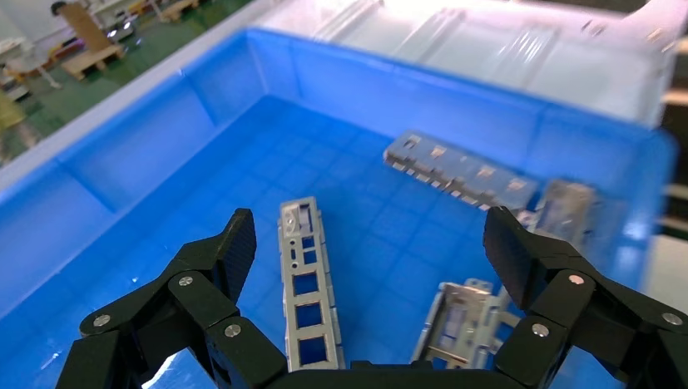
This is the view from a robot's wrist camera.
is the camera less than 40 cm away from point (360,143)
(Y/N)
Y

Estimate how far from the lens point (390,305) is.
Roughly 23.0 cm from the viewpoint.

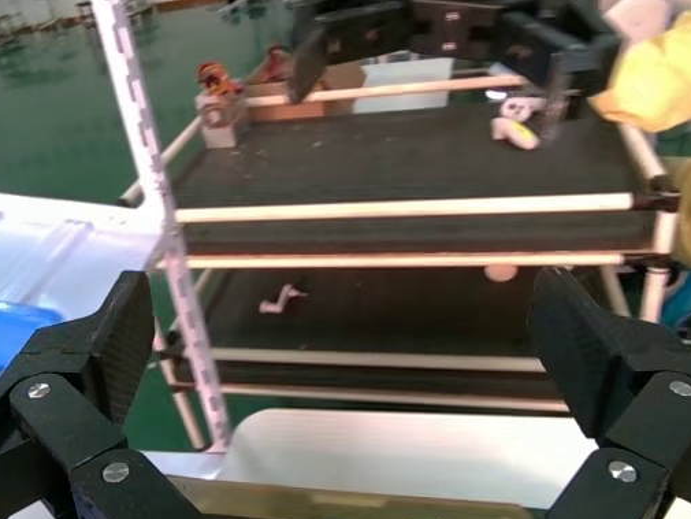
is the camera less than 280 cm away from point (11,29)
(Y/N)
N

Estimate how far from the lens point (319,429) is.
Roughly 77.1 cm from the viewpoint.

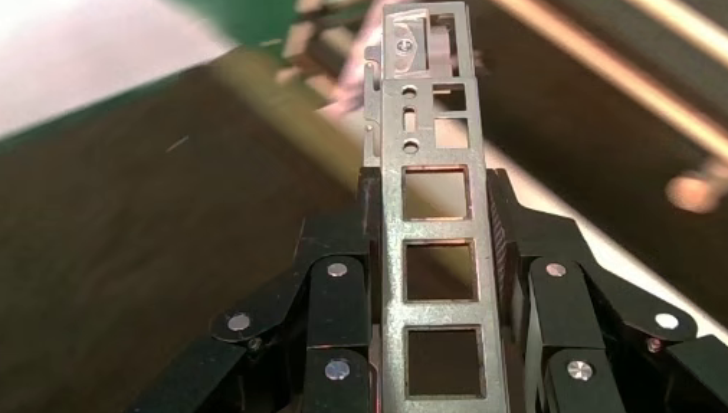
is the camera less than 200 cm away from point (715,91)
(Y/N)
Y

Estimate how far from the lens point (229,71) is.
Roughly 47.8 cm from the viewpoint.

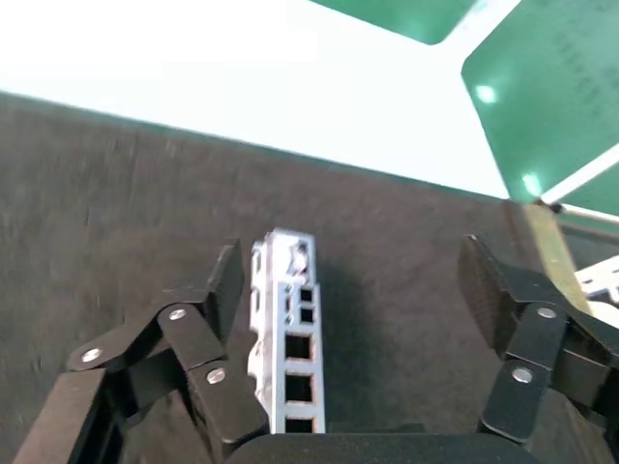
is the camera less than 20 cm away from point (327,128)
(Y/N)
N

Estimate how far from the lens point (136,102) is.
Roughly 39.1 cm from the viewpoint.

